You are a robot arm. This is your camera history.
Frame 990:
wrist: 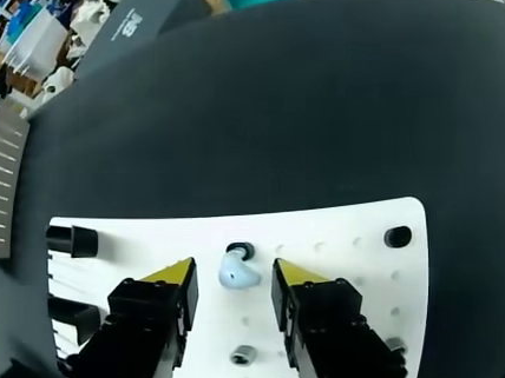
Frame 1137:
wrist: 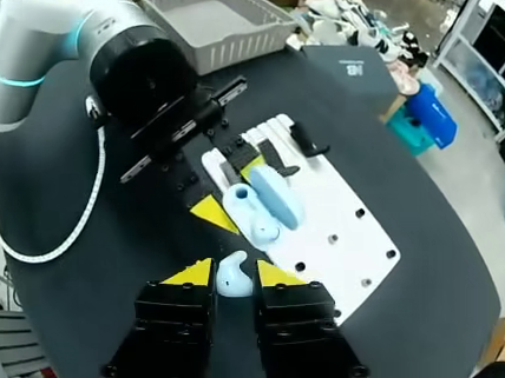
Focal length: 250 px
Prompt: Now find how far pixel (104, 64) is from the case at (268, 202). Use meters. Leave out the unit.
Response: 0.139

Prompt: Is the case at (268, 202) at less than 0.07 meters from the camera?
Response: no

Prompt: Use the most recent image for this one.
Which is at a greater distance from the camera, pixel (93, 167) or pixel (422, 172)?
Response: pixel (422, 172)

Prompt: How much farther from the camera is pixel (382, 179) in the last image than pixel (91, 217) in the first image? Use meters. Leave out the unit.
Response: 0.203

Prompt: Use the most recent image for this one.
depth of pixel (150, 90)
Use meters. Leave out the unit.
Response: 0.155

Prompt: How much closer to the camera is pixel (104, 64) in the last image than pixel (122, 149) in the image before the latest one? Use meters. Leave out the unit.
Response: 0.061

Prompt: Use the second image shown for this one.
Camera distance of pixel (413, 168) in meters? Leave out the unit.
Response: 0.402

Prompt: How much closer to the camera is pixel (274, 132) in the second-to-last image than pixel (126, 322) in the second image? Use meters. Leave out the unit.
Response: 0.101

